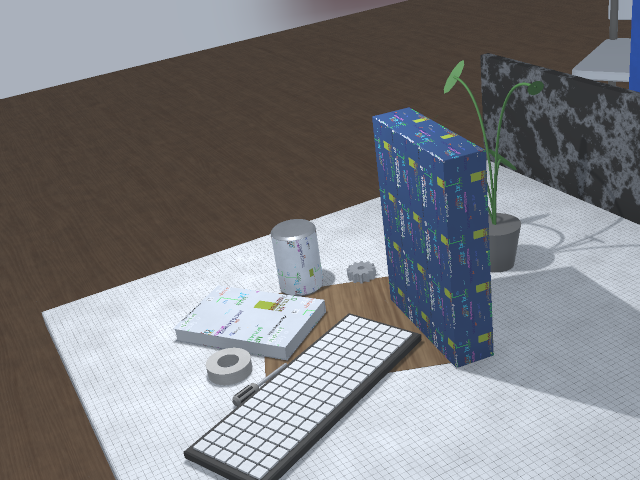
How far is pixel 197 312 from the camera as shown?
1.323 metres

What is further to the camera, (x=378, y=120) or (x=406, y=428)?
(x=378, y=120)

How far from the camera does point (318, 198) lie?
322.9cm

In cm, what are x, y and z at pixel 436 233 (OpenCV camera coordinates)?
(15.2, -0.8, 108.5)

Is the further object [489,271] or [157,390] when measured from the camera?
[157,390]

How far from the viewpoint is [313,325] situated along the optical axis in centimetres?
128.7

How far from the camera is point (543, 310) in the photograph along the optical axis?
1.247 metres

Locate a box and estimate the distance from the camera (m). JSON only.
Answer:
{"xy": [436, 232], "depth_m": 1.084}

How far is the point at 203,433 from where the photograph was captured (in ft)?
3.578

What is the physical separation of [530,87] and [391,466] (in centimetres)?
51.2

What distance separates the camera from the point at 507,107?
167.2 centimetres

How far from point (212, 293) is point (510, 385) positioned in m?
0.518

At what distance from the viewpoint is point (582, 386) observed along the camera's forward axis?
107.9cm

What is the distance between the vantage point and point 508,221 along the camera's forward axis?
1358mm

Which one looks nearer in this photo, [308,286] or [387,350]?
[387,350]

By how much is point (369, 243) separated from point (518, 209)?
0.959ft

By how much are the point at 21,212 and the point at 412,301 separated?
8.694 feet

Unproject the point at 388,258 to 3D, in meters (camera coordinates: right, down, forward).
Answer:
(0.106, 0.029, 1.285)
